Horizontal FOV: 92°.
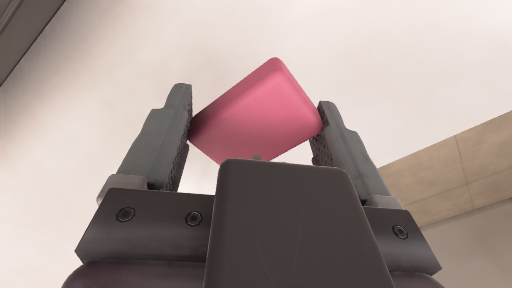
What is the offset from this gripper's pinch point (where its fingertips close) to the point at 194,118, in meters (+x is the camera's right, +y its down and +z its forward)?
(-0.036, 0.005, -0.008)

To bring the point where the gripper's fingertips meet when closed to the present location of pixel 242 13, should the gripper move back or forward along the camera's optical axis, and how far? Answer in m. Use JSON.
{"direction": "forward", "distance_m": 0.051}

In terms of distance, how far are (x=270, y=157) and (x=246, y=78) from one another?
0.05 meters

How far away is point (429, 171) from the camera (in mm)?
1459

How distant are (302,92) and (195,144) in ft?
0.22

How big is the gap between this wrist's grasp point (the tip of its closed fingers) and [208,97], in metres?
0.12

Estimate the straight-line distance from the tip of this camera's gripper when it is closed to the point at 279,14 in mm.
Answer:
106

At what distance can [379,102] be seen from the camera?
0.879 ft

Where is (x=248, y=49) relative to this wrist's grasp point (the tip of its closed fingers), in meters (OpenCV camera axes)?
(-0.006, -0.067, 0.071)

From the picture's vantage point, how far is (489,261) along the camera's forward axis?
1.52 m

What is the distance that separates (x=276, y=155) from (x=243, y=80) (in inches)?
1.90

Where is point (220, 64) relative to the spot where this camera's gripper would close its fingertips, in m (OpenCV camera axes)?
(-0.033, -0.056, 0.080)

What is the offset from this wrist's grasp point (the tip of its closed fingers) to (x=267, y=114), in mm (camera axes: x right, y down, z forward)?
(7, 5, -27)

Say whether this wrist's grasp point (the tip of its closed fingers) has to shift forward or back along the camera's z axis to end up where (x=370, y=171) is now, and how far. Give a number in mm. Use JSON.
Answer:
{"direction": "back", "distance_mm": 50}

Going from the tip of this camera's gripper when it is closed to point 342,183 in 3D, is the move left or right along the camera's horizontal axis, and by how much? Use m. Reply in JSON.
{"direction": "right", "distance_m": 0.020}

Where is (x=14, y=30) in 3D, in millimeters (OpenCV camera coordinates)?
(-163, -77, 166)

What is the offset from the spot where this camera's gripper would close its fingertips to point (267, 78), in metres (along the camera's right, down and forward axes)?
(0.007, -0.011, -0.038)

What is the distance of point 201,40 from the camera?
0.22 meters

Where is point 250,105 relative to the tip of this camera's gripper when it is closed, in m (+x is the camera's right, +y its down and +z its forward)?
(-0.002, 0.001, -0.031)

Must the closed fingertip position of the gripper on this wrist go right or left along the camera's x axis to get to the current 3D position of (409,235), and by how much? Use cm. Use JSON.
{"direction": "right", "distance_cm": 4.7}
